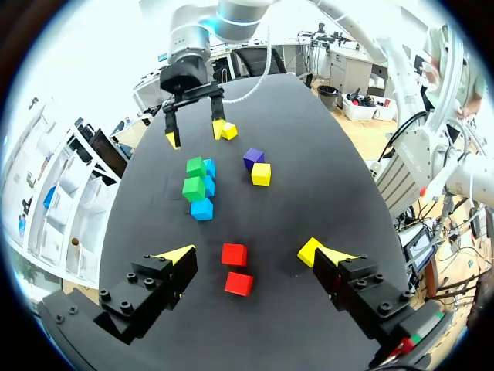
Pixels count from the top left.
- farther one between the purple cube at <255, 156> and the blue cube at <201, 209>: The purple cube.
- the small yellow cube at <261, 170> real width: 34 mm.
